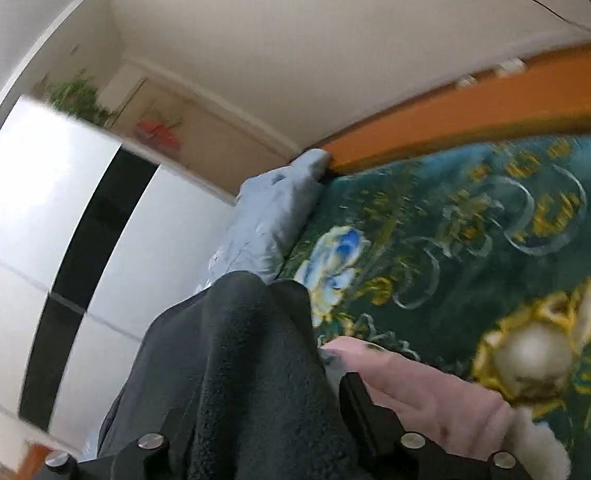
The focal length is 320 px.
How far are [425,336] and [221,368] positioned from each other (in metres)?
0.234

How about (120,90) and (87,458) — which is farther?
(120,90)

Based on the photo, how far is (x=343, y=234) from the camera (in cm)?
52.2

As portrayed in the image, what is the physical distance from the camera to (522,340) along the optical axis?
18.2 centimetres

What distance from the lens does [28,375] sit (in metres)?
1.483

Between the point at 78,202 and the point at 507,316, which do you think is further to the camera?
the point at 78,202

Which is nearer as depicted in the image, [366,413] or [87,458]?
[366,413]

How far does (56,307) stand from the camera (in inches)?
62.50

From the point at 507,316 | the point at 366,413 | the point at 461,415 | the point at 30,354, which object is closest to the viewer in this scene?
the point at 366,413

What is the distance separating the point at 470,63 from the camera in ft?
4.130

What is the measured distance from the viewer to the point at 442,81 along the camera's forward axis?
1.524 metres

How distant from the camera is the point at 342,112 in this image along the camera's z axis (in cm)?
243.4

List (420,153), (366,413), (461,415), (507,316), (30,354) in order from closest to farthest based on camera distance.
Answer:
(366,413), (461,415), (507,316), (420,153), (30,354)

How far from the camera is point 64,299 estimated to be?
161.0 cm

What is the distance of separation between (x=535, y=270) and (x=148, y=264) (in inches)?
76.40

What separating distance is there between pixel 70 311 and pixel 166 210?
896 millimetres

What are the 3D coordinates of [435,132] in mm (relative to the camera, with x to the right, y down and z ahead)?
(200, -163, 416)

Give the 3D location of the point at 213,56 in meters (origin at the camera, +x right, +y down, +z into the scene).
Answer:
(-0.671, -1.632, 2.409)

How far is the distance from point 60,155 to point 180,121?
1.847m

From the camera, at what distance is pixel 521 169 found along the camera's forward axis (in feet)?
0.860

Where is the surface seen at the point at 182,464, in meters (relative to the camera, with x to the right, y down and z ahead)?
(-0.029, 0.056, 0.063)

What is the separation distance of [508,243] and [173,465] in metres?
0.288

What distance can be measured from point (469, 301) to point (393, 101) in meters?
2.045
